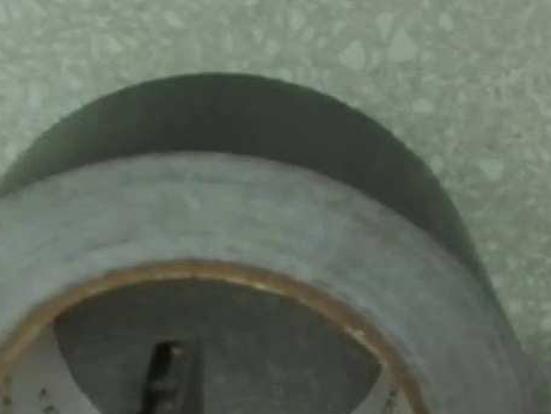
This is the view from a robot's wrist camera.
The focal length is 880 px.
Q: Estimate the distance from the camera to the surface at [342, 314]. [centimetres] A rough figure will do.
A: 13 cm
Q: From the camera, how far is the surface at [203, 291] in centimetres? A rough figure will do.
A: 19 cm
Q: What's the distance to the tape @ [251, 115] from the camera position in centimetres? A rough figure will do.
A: 14 cm
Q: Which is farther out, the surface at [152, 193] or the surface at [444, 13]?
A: The surface at [444, 13]
